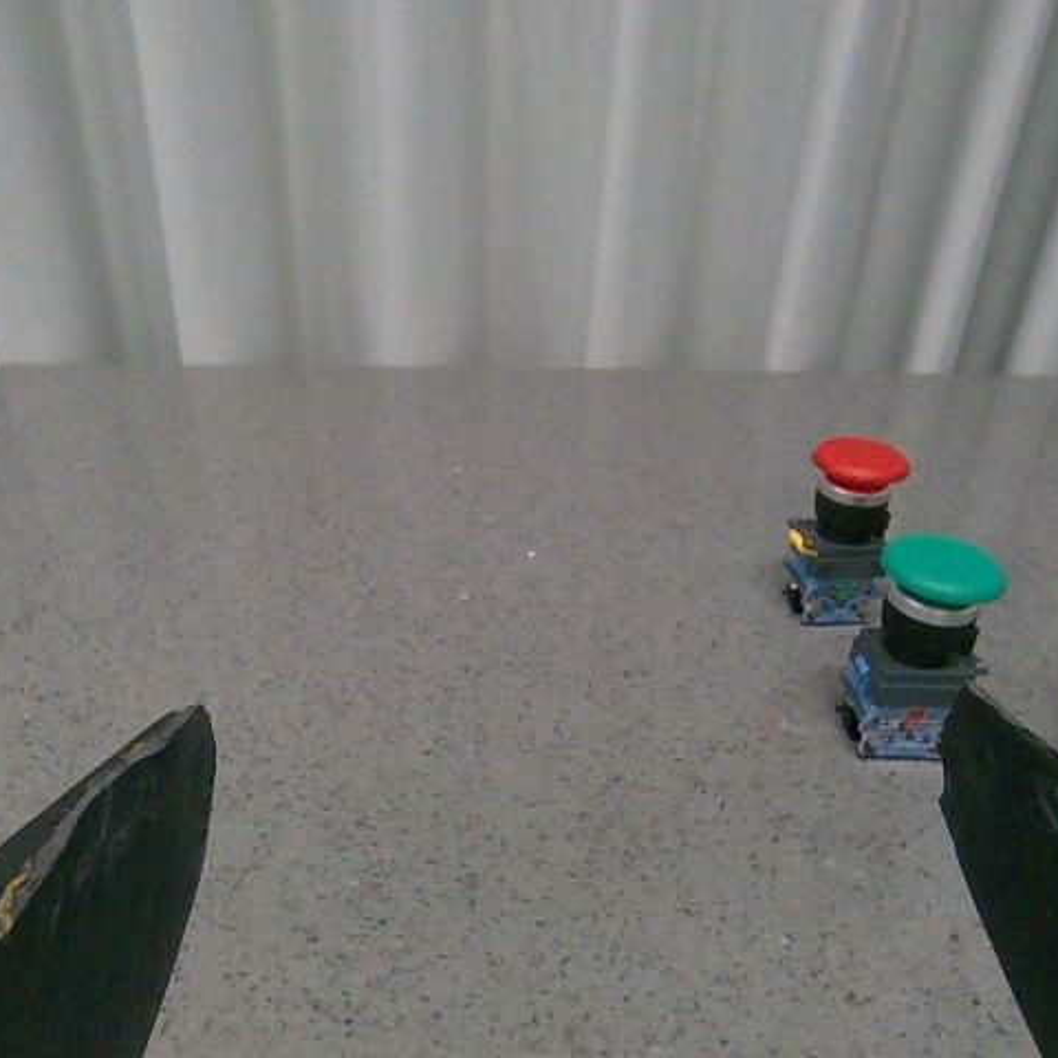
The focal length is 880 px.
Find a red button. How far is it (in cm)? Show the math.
Pixel: (858, 463)
Edges: (816, 465), (909, 465)
Apparent size = 909 - 816 = 93 px
Real size ≈ 3.7 cm
Depth = focal length · real size / apparent size = 880 · 3.7 / 93 = 35.0 cm
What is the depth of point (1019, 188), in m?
0.633
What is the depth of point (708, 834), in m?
0.278
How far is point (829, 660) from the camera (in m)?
0.360
